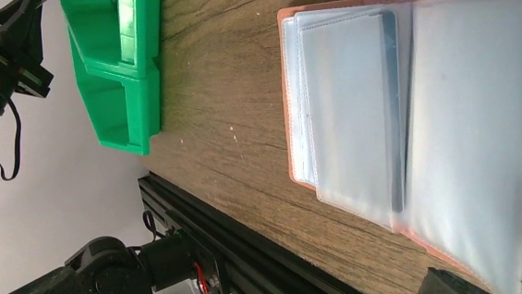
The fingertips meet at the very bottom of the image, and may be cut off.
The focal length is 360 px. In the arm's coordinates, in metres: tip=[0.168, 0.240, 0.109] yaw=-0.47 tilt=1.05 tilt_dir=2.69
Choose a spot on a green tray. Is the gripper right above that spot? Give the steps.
Green tray: pixel (112, 44)
Spot straight below the gripper: (447, 204)
Error right in the image ≈ -0.383 m
Error up in the image ≈ 0.012 m
Image right, in the arm's axes = (cos(yaw), sin(yaw)) = (cos(-0.47), sin(-0.47)) = (0.892, -0.453)
Image up, in the arm's axes = (-sin(yaw), cos(yaw)) = (0.453, 0.892)
Move = error right · image right + error up · image up = -0.383 · (0.892, -0.453) + 0.012 · (0.453, 0.892) = (-0.336, 0.184) m
New position = tip + move = (0.168, 0.240) + (-0.336, 0.184) = (-0.168, 0.424) m
Distance to move = √((-0.336)² + 0.184²) = 0.383 m
Lined up (within 0.02 m)? 0.383 ≥ 0.02, so no
